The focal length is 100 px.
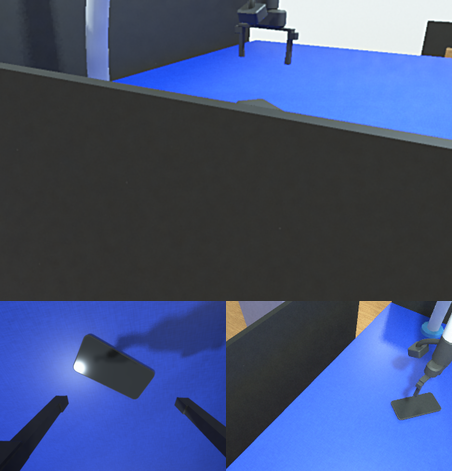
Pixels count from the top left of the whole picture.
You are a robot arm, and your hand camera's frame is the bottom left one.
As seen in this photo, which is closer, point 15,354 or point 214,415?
point 15,354

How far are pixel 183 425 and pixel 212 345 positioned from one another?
195mm

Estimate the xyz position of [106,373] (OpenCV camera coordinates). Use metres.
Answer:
(-0.012, -0.026, 0.199)

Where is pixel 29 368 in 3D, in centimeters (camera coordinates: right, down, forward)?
(-17.0, -3.5, 20.5)

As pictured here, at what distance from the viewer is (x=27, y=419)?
26.0 cm

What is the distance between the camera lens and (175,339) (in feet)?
0.596

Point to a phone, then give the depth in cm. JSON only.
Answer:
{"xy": [112, 368], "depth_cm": 19.5}

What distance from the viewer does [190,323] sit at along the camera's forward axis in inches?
6.76

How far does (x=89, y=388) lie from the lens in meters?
0.223

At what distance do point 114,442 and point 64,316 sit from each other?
0.319 meters

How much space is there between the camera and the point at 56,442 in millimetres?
296

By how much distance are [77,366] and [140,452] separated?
31.3cm

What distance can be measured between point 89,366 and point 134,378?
92 mm

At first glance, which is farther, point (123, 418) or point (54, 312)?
point (123, 418)

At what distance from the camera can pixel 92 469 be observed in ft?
1.158

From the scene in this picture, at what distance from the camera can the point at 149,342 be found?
18.4 centimetres

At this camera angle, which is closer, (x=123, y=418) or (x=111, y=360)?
(x=111, y=360)

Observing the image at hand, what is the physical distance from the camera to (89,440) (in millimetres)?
292
